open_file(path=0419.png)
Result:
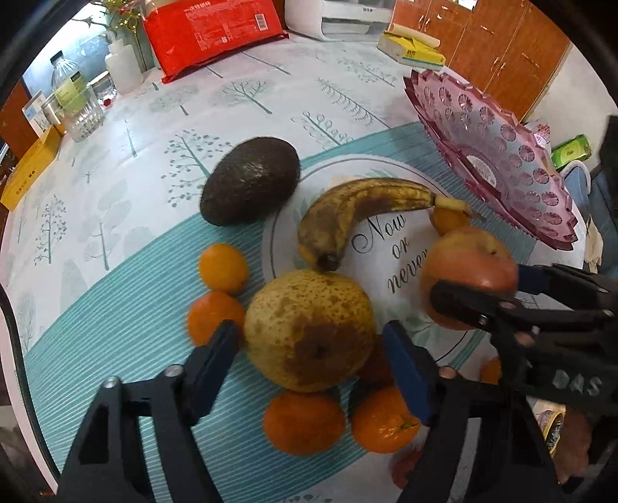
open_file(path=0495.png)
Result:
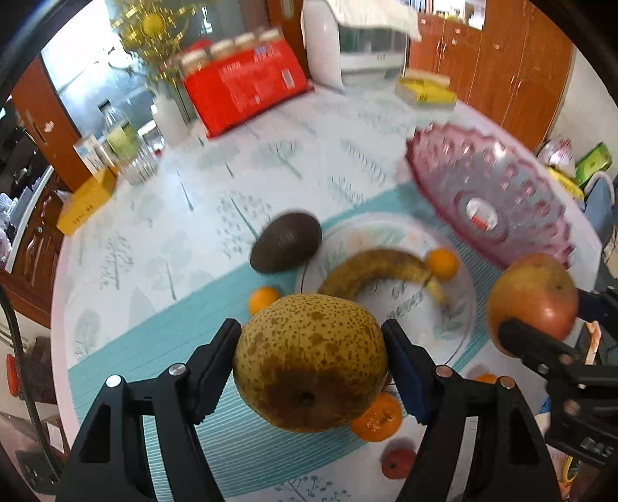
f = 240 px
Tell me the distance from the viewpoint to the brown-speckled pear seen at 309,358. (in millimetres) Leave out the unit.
79

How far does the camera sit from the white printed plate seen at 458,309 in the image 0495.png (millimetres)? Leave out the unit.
217

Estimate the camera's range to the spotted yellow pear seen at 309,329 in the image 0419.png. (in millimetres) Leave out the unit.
99

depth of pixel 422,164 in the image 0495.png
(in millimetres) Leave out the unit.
264

